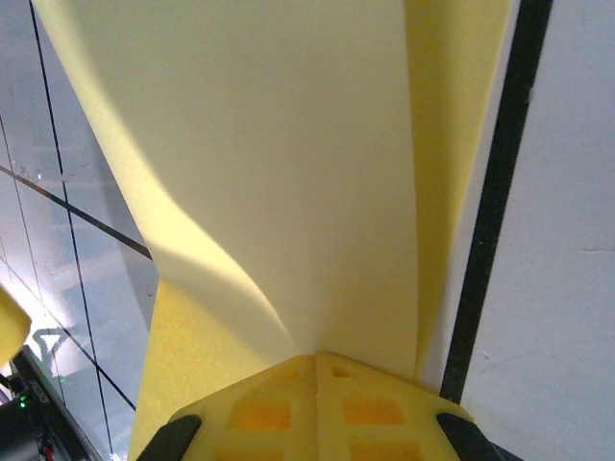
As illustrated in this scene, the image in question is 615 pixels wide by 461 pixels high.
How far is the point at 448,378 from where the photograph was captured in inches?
2.80

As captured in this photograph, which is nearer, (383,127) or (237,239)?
(383,127)

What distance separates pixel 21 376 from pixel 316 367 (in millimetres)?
447

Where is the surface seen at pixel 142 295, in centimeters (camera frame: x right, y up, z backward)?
(-6.8, -2.5, -15.6)

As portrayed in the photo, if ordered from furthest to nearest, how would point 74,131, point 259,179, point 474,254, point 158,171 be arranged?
point 74,131
point 158,171
point 259,179
point 474,254

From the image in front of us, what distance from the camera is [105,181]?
155mm

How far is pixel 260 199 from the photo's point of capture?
0.09 metres

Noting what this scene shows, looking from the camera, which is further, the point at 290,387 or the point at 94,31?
the point at 94,31

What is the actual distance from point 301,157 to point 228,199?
0.03m

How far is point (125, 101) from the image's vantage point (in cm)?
12.7

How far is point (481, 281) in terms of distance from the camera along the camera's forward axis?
0.06m

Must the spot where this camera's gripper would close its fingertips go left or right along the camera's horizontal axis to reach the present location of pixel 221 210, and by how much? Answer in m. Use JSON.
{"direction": "left", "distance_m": 0.025}

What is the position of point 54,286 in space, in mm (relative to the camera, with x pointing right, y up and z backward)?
(-170, -35, -253)

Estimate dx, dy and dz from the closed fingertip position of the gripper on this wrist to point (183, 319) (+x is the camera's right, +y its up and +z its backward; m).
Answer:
(-0.046, 0.004, -0.041)

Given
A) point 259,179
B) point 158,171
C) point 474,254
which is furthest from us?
point 158,171

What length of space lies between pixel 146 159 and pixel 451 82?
102mm

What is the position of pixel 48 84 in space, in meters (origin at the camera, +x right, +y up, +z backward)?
(-0.118, 0.068, -0.171)

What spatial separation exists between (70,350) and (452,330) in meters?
0.28

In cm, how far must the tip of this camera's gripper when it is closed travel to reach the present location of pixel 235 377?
3.7

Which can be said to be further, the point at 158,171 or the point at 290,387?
the point at 158,171

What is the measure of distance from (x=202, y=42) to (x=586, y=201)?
0.09 metres

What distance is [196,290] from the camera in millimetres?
124

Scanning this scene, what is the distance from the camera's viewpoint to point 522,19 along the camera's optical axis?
0.05 meters

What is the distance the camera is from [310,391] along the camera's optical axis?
0.07 metres

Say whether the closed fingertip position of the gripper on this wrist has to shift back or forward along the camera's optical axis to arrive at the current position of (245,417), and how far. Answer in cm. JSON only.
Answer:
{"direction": "back", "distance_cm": 2.3}

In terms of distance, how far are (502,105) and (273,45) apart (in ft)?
0.15

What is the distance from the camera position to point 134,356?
18.2cm
